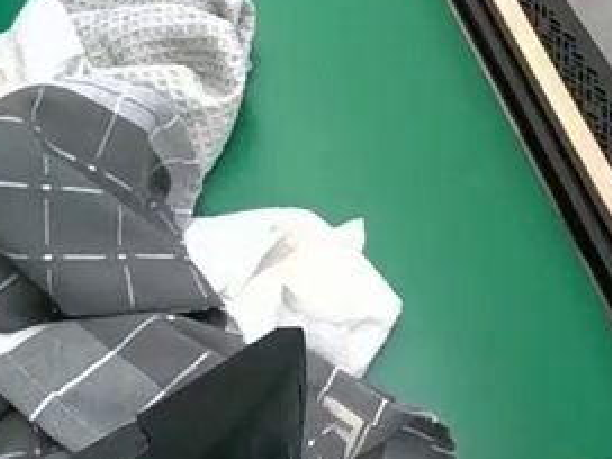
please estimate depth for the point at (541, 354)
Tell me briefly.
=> About 0.40 m.
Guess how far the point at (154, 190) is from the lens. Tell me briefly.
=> 0.40 m or so.
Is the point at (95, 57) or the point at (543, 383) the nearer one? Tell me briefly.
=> The nearer one is the point at (543, 383).
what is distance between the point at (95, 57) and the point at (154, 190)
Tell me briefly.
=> Around 0.11 m, point to point.
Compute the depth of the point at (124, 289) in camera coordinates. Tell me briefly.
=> I'd say 0.35 m.
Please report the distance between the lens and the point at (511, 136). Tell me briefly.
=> 0.46 m from the camera.
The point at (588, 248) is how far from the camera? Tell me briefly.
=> Around 0.42 m.
